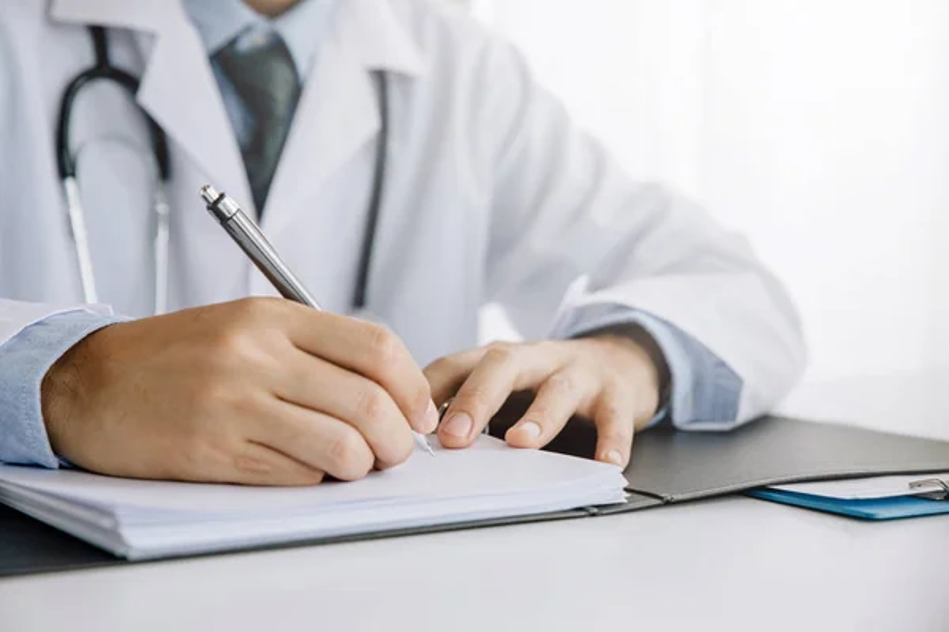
Input: What distance is the gray necktie from the camera at?
Output: Approximately 937 mm.
Input: Not the pixel distance, the real one: how far is pixel 908,138 from the stethoscope at 163,179?
Output: Best guess: 555 mm.
Input: Range to the stethoscope?
Output: 893 mm or so.
Input: Estimate depth: the silver pen at 264,258.
Output: Its depth is about 605 mm.
Input: How far away from the viewer does pixel 759,21 sit?
Output: That's 1240 mm.
